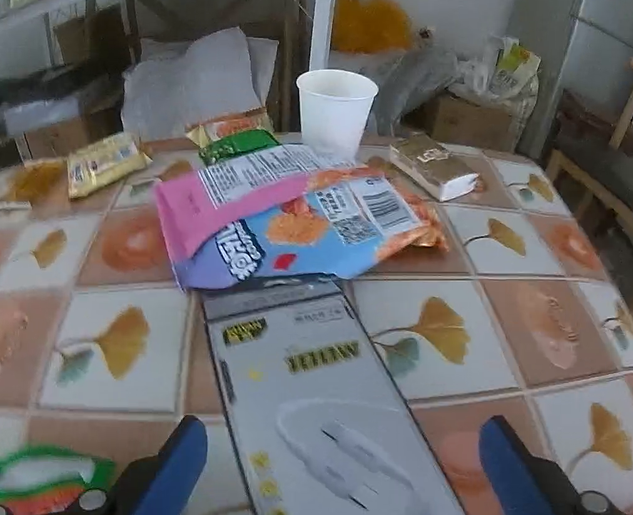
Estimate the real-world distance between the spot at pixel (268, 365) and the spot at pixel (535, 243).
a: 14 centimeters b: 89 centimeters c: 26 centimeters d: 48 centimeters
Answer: c: 26 centimeters
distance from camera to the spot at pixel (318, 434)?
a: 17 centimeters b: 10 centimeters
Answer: a: 17 centimeters
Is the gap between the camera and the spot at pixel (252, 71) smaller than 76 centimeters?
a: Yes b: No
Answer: b: No
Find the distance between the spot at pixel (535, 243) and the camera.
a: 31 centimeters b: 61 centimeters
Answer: a: 31 centimeters
